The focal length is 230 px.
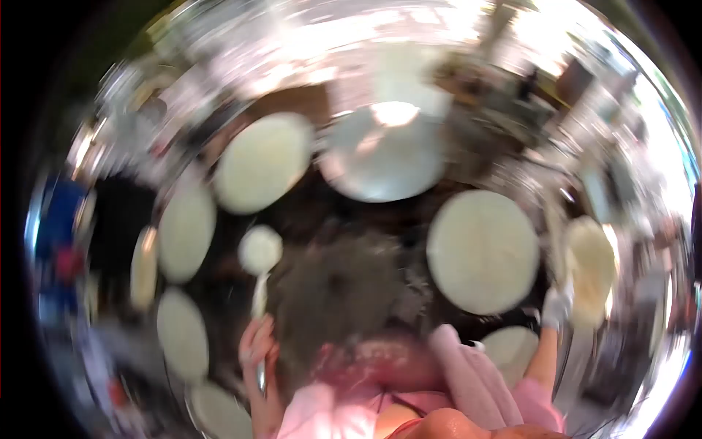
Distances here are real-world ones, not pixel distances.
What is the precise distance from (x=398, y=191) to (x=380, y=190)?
53 millimetres

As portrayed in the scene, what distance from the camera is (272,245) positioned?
0.435m

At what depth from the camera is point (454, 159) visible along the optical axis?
28.94 inches

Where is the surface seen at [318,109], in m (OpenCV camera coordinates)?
(-0.324, -0.804, 1.278)

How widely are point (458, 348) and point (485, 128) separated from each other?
70.7 centimetres

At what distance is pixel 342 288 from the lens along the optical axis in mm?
1404

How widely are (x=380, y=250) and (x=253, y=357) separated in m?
1.102

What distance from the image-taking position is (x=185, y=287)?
67.3 centimetres

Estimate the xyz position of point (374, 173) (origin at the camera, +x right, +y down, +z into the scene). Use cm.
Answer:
(1.8, -17.6, 64.4)

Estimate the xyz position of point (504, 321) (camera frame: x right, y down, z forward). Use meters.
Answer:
(0.491, 0.316, 0.658)

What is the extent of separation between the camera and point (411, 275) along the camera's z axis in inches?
53.26

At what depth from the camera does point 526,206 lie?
1364 millimetres

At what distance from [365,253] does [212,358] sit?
3.374ft

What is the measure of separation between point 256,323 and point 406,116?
2.445 ft

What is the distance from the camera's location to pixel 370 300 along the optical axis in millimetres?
1389

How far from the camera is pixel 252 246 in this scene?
1.425ft

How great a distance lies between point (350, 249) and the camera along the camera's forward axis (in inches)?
53.75
